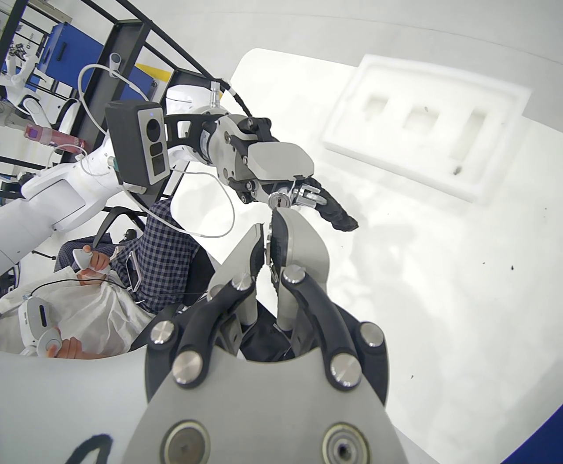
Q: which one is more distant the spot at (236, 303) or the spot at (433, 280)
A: The spot at (433, 280).
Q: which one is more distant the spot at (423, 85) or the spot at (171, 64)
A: The spot at (171, 64).
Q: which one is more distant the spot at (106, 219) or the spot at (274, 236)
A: The spot at (106, 219).
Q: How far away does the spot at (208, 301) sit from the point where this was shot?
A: 3.2 in.
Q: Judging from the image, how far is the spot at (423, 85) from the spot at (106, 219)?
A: 46.1 in.
